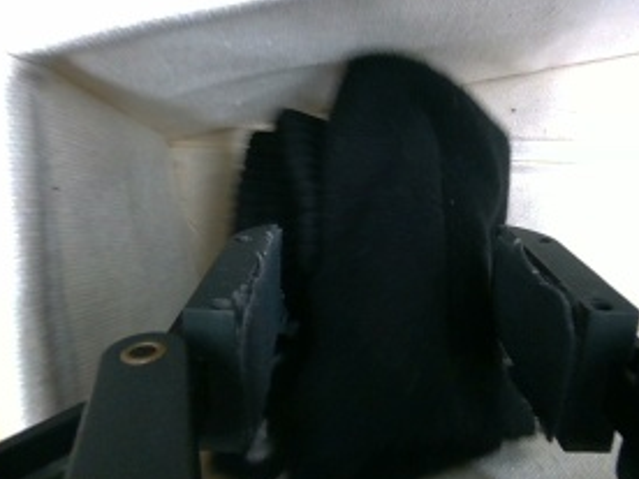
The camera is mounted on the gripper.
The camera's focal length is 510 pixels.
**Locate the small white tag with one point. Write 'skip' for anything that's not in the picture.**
skip

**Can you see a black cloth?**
yes

